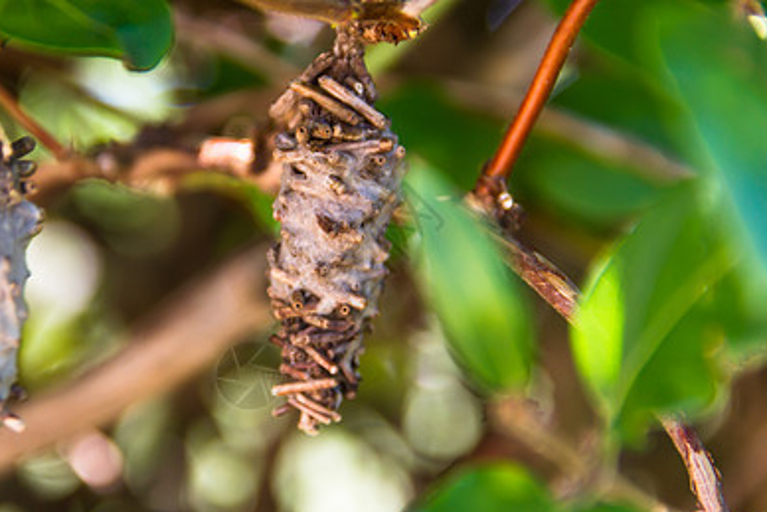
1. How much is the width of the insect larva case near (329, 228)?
~1.2 centimeters
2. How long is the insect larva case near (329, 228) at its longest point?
~4.8 centimeters
